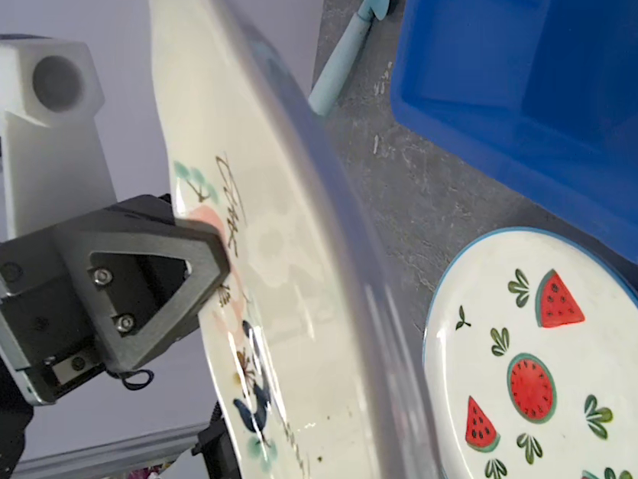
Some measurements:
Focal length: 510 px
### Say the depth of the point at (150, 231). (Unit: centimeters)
23 cm

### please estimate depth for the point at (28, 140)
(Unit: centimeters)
25 cm

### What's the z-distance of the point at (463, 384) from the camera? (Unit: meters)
0.35 m

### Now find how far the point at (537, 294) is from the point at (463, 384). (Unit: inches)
4 in

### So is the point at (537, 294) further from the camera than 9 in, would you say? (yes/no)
yes

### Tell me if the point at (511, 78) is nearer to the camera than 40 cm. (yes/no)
yes

